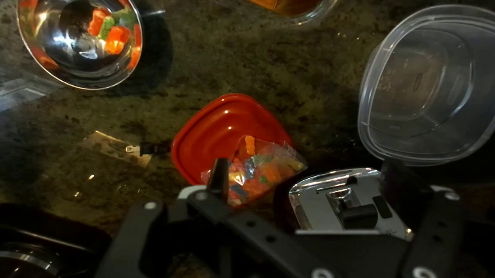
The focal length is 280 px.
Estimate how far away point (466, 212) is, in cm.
10.5
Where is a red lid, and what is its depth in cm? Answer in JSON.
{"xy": [204, 139], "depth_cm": 39.6}
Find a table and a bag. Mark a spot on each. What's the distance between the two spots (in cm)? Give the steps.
Table: at (309, 104), depth ≈ 39.2 cm
Bag: at (257, 169), depth ≈ 39.2 cm
Difference in the image plane ≈ 11.5 cm
Depth difference = 39.2 - 39.2 = 0.0 cm
Total distance = √(difference in the image plane² + depth difference²) = √(11.5² + 0.0²) = 11.5 cm
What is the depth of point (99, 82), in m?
0.315
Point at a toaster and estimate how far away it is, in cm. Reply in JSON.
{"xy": [320, 208], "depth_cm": 35.5}
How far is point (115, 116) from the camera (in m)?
0.389
